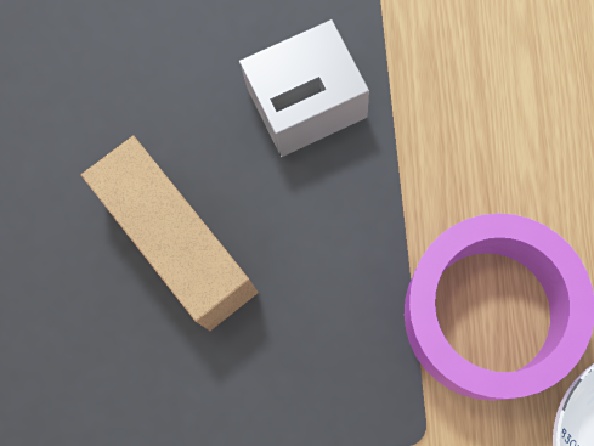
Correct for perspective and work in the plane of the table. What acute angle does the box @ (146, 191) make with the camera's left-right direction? 51°
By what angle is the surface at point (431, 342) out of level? 0°
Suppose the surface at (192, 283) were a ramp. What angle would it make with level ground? 0°
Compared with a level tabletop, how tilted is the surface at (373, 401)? 0°
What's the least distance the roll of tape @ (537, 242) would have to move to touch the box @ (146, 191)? 90 mm
